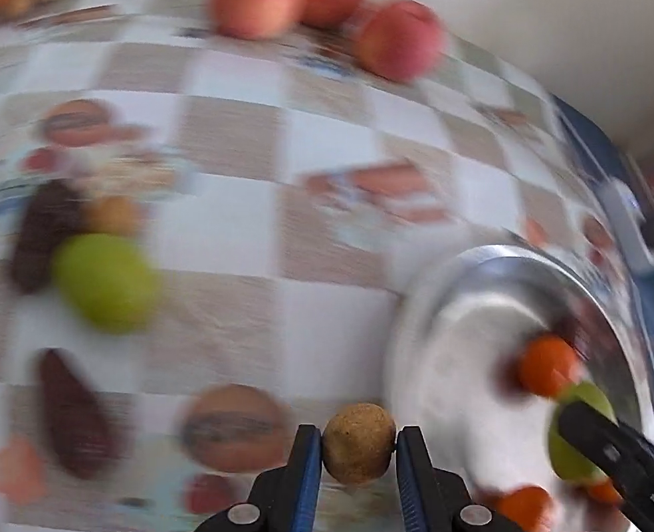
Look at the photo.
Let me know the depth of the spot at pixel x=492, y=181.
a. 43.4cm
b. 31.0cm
b
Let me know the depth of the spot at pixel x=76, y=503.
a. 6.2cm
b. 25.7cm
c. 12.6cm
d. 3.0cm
c
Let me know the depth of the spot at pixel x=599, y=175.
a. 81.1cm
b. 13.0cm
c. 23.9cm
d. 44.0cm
d
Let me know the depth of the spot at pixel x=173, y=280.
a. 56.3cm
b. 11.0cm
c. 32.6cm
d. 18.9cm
d
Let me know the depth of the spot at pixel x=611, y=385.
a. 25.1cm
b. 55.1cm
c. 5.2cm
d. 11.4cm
a
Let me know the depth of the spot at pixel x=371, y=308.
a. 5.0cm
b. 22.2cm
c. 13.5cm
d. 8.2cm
b
